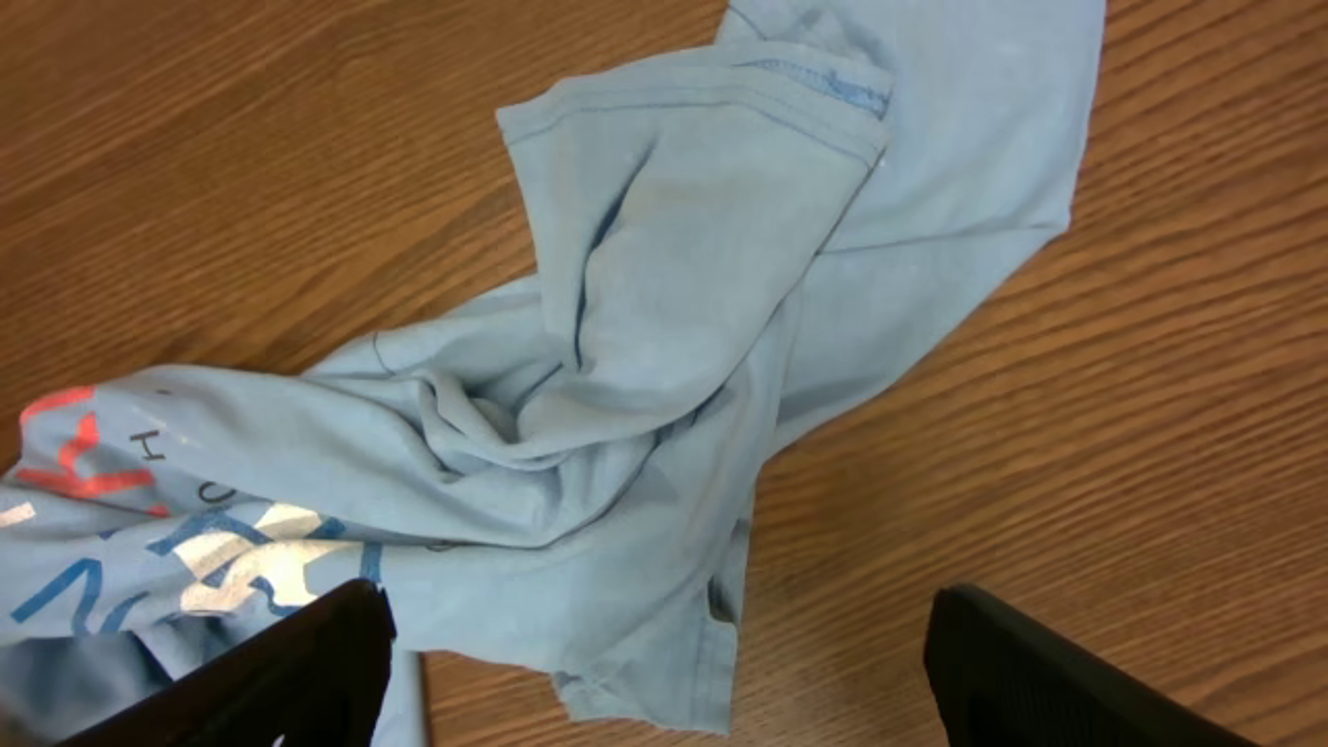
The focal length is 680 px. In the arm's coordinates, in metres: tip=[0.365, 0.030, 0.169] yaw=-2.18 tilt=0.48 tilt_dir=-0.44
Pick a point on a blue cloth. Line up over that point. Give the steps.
Blue cloth: pixel (795, 183)
Where the gripper would land: (696, 476)
Error right in the picture ≈ 0.040 m
Error up in the picture ≈ 0.118 m
Picture right, in the arm's axes = (cos(yaw), sin(yaw)) = (cos(-2.18), sin(-2.18)) = (-0.572, -0.820)
Picture up, in the arm's axes = (-sin(yaw), cos(yaw)) = (0.820, -0.572)
Move = error right × picture right + error up × picture up = 0.040 × (-0.572, -0.820) + 0.118 × (0.820, -0.572) = (0.074, -0.100) m
Target = tip + move = (0.365, 0.030) + (0.074, -0.100) = (0.439, -0.070) m
Length of the move = √(0.074² + (-0.100)²) = 0.124 m
Lined up before moving (within 0.02 m)? 0.124 ≥ 0.02, so no
